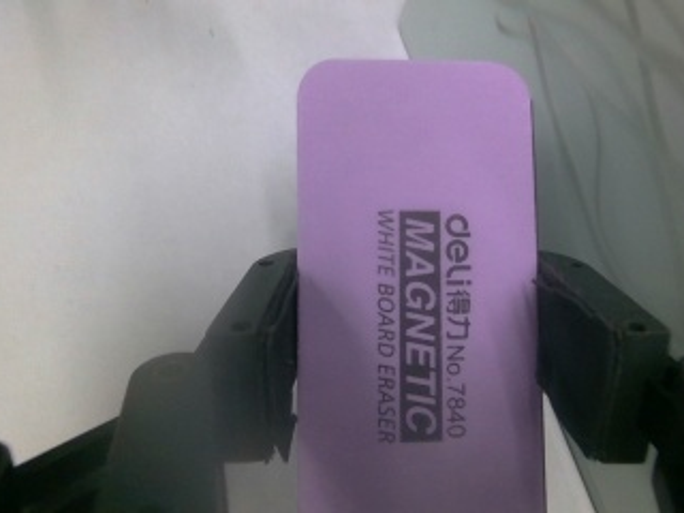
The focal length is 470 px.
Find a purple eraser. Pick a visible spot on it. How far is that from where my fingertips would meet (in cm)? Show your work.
Where the fingertips would meet: at (410, 283), depth ≈ 11.2 cm
Purple eraser: at (422, 441), depth ≈ 8.1 cm
Ahead = object depth − fingertip depth = 8.1 − 11.2 = -3.1 cm
Right of the fingertips ≈ 0.0 cm
Down from the fingertips ≈ 2.6 cm
Total distance = √(ahead² + right² + down²) = √((-3.1)² + 0.0² + 2.6²) = 4.0 cm
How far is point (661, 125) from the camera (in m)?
0.097
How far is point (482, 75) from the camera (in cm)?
8.4
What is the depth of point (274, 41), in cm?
17.9
